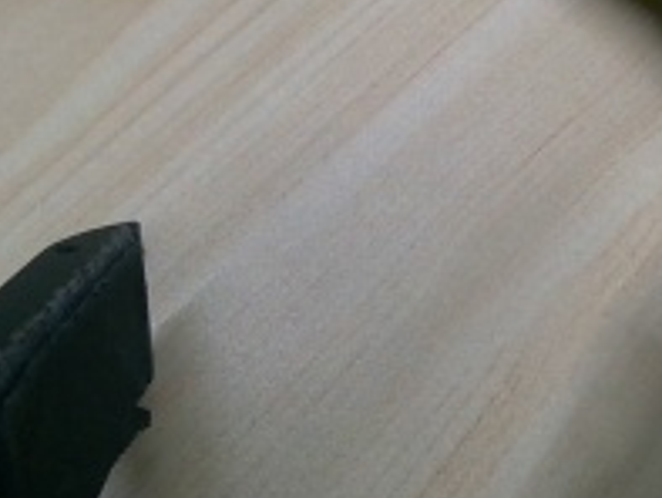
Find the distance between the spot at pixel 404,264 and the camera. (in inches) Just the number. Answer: 4.4
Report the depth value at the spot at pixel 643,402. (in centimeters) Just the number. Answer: 10.2
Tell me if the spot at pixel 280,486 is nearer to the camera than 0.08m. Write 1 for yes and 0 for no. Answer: 0
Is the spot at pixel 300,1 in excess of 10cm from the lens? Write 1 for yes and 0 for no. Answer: 1
